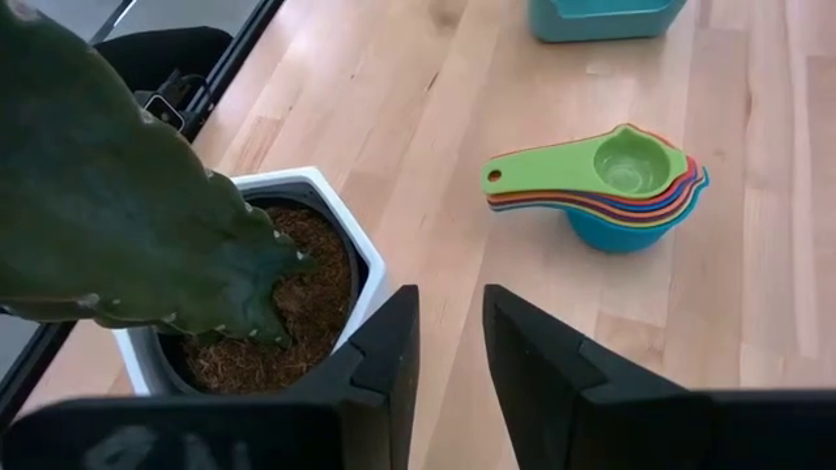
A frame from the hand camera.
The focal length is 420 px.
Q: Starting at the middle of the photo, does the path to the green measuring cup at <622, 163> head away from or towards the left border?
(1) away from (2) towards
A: (1)
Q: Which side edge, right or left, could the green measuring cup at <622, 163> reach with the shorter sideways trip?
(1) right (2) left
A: (1)
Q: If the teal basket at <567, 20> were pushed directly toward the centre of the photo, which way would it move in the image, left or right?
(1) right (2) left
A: (2)
